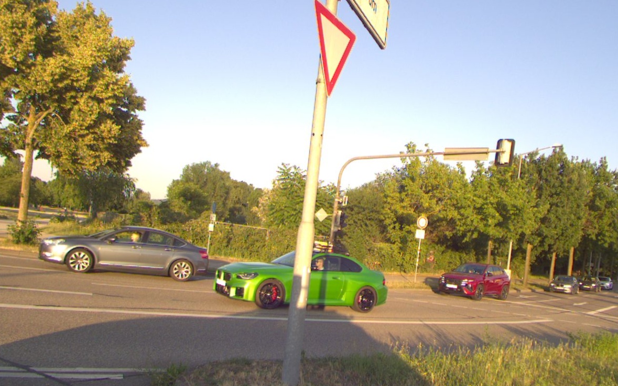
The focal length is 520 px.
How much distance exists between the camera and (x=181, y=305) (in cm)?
1072

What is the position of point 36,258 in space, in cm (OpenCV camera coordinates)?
(-932, 220, 1788)

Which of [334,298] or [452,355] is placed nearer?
[452,355]

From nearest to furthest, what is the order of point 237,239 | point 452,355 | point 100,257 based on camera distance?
point 452,355, point 100,257, point 237,239

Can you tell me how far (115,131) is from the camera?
19.8 m

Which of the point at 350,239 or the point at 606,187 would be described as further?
the point at 606,187

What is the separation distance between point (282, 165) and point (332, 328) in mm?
23798

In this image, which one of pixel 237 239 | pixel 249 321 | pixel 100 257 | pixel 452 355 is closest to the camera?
pixel 452 355

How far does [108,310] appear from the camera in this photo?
880 centimetres

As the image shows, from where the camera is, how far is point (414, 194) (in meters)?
32.3

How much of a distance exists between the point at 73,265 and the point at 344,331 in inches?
340

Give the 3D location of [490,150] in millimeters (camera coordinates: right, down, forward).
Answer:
(6659, -1491, 18994)

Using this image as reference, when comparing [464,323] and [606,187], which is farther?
[606,187]

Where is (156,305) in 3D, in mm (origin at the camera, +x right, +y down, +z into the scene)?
(-3043, 2175, 10310)

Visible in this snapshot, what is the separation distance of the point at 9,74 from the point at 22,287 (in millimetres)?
12719

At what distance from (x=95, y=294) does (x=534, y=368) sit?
8.57 meters

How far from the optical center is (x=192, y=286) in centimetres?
1493

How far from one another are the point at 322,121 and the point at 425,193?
33934 millimetres

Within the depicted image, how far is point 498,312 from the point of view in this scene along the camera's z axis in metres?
17.4

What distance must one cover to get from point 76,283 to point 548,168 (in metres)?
36.3

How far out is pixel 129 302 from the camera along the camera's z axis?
10.1 meters

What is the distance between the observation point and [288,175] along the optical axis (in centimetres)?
3299

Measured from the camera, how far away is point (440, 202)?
33254mm
